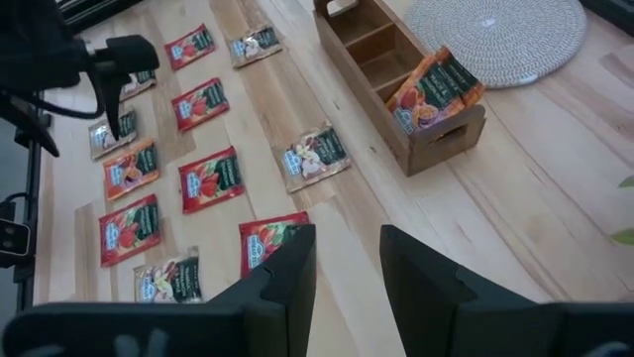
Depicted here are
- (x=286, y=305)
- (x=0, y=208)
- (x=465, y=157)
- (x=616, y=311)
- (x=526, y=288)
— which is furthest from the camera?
(x=0, y=208)

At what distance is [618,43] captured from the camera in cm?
34.5

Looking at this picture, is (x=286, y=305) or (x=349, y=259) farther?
(x=349, y=259)

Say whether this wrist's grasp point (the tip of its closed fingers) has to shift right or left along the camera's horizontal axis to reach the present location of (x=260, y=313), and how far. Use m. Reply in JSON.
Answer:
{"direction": "left", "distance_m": 0.018}

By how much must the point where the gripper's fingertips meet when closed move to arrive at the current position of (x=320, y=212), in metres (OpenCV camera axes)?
(-0.008, 0.014, 0.227)

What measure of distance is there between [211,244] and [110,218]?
0.477ft

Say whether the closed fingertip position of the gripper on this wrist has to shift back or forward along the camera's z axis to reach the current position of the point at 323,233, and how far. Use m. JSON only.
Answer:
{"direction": "forward", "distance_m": 0.217}

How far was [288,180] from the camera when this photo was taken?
0.36m

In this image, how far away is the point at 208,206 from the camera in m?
0.37

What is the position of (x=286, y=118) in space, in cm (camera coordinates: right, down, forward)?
(-3.9, -7.8, 40.2)

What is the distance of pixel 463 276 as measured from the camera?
69 mm

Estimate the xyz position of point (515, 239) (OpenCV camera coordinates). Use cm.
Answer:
(17.5, 5.2, 28.3)

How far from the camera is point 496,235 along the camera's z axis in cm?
28.8

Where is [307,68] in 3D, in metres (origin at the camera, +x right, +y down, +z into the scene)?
(-0.014, -0.150, 0.431)

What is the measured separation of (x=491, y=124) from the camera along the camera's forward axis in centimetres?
33.6

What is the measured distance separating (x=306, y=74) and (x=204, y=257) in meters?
0.26

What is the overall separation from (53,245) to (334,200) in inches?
13.91

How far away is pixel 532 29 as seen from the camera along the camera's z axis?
368 millimetres

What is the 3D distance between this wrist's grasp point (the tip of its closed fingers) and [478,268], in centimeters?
22.2

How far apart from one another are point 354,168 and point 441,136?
0.324 feet

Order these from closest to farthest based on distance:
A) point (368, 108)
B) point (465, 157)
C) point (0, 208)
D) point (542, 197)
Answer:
1. point (542, 197)
2. point (465, 157)
3. point (368, 108)
4. point (0, 208)

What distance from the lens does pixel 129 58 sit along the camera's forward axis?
314 millimetres

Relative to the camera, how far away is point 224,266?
0.33 metres

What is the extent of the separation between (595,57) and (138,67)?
1.580 feet

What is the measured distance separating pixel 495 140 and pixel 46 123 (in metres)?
0.63

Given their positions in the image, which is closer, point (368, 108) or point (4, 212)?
point (368, 108)

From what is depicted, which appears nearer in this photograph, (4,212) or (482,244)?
(482,244)
